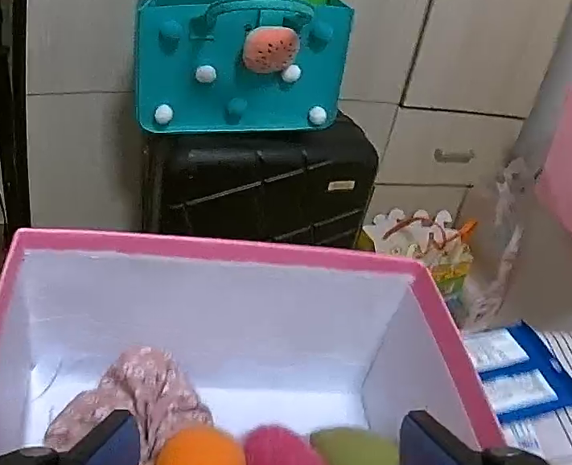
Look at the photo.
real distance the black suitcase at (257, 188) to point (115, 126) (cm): 29.3
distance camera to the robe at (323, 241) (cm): not in view
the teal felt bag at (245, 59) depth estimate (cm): 74.1
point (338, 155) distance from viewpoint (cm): 89.6
